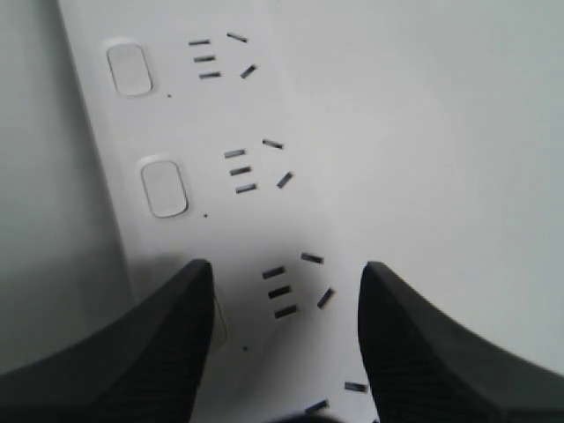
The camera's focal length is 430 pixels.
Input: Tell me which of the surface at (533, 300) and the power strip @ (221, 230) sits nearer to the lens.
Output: Going with the power strip @ (221, 230).
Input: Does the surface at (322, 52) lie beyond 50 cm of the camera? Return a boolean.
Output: False
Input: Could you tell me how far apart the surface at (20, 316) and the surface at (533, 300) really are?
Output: 21.3 cm
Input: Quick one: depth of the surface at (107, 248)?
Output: 15.4 cm, roughly.
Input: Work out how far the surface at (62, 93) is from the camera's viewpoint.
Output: I'd say 16.4 cm.
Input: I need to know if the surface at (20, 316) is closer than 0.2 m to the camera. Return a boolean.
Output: True
